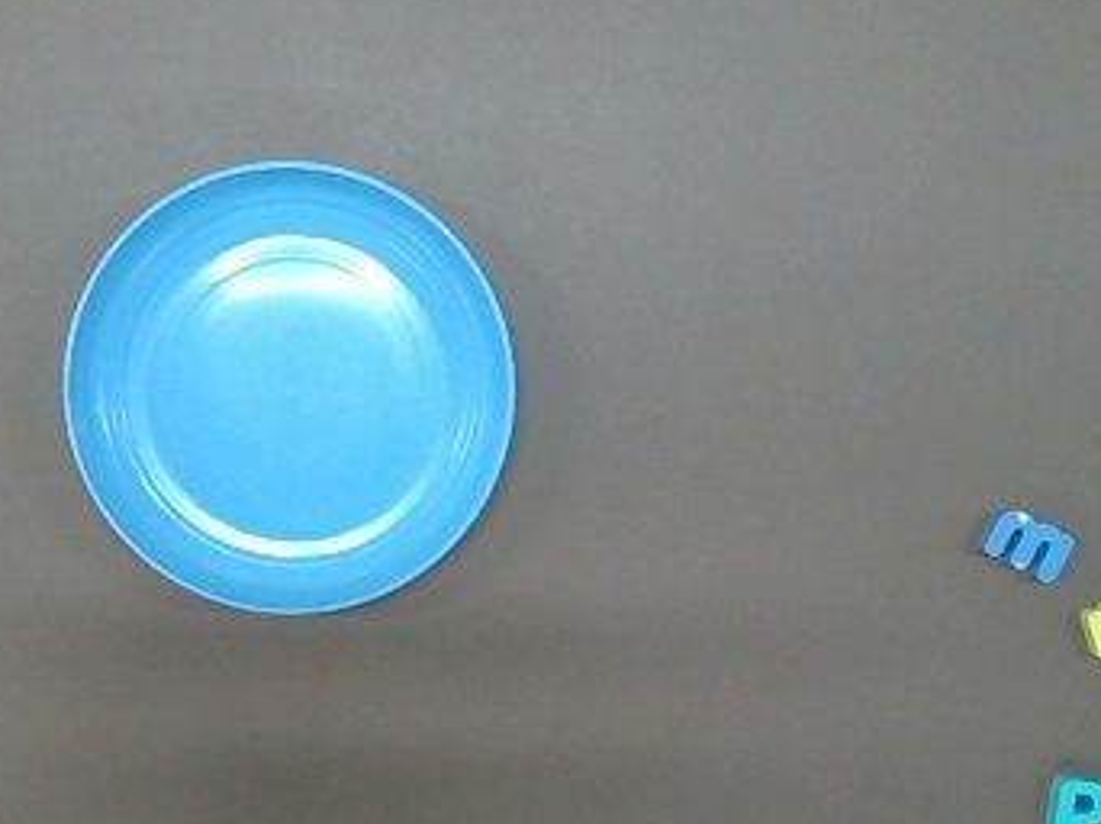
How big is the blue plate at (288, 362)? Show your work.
Real size ≈ 19.8 cm
Edge pixels: (289, 162), (289, 613)
Size in the image = 613 − 162 = 451 px
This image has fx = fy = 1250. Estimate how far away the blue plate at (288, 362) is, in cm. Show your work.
Depth = focal length × real size ÷ size in the image = 1250 × 19.8 ÷ 451 = 54.9 cm
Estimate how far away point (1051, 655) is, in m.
0.572
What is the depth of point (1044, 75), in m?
0.547
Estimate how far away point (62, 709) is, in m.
0.589
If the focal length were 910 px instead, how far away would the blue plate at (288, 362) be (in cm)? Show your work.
Depth = focal length × real size ÷ size in the image = 910 × 19.8 ÷ 451 = 40.0 cm
